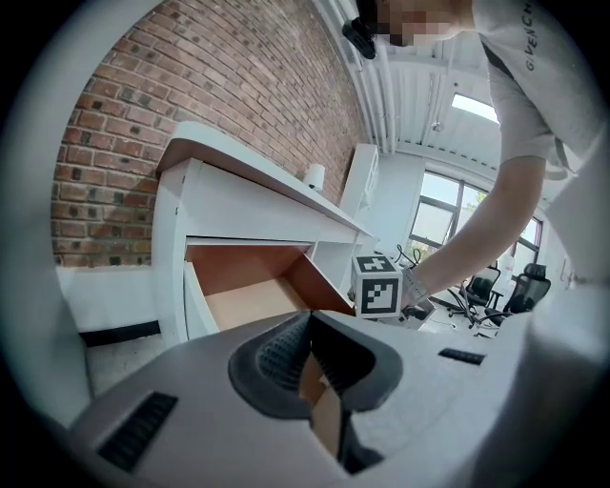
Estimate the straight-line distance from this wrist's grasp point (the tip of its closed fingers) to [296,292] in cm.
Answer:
30.7

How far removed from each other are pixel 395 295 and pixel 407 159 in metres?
3.43

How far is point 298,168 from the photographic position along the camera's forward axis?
1018 mm

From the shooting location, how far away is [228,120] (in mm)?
492

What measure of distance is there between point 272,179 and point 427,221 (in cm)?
352.1

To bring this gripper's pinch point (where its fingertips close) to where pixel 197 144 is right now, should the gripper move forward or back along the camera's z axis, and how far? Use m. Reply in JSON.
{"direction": "back", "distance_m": 0.039}

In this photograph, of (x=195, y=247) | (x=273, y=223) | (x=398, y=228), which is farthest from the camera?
(x=398, y=228)

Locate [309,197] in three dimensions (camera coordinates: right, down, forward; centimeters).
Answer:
(0.2, -6.1, 19.0)

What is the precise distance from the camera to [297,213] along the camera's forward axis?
0.27 m

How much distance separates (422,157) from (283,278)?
3.56m

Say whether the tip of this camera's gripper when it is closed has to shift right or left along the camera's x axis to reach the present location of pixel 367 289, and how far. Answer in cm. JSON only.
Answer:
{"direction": "right", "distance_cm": 7.2}

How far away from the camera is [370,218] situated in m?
2.73

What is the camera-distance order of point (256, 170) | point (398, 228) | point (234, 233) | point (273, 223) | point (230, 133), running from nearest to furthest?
point (256, 170), point (234, 233), point (273, 223), point (230, 133), point (398, 228)

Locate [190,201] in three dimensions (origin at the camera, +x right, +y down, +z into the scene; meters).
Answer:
(-0.119, -0.041, 0.118)

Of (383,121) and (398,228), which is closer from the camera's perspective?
(383,121)

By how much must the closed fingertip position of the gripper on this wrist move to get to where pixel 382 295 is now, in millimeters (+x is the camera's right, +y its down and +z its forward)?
(93, 19, 67)

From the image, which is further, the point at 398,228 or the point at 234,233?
the point at 398,228

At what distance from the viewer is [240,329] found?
0.07 meters

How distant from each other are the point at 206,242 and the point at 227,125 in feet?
2.25

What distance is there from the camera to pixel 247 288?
30.2 centimetres

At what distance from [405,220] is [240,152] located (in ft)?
10.15

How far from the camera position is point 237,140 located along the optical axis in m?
0.58

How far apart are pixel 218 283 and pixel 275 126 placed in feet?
2.97

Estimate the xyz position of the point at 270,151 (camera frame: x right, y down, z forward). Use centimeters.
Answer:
(-22.5, -54.4, 75.8)

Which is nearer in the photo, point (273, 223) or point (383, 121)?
point (273, 223)

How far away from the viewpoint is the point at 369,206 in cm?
234.1

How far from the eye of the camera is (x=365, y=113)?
64.53 inches
